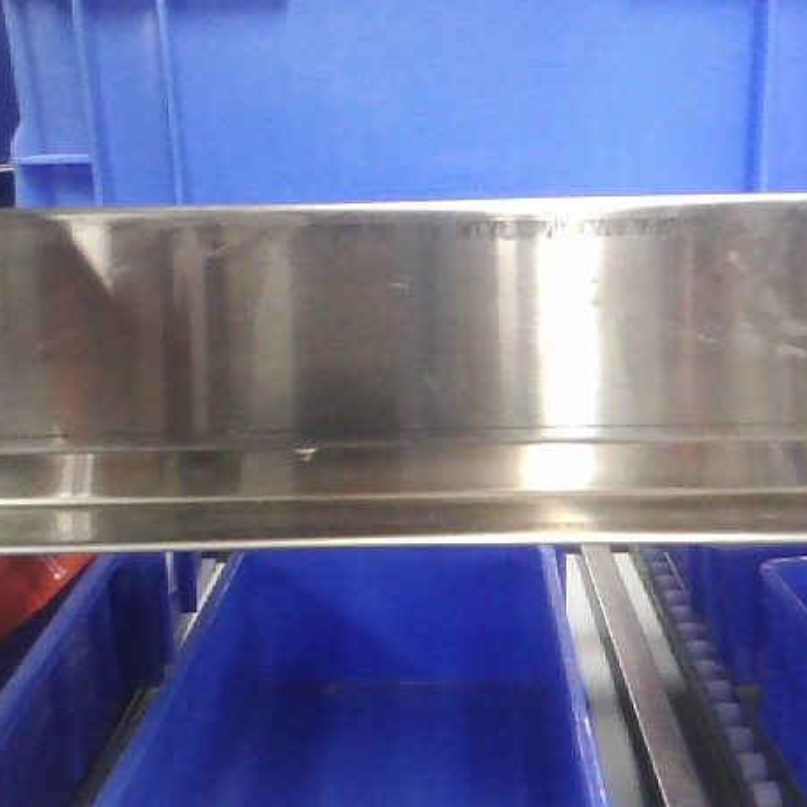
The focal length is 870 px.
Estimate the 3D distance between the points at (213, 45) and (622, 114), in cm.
13.7
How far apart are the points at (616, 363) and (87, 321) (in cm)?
14.8
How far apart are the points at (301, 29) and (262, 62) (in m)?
0.017
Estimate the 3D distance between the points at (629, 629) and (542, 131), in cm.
79.7
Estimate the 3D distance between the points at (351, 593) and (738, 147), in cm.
70.8
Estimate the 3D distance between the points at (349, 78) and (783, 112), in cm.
14.5
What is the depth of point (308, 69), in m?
0.289
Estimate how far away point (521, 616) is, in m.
0.904
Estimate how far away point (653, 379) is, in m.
0.246
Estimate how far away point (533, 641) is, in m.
0.904
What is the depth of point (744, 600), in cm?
90.7
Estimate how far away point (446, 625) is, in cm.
91.2
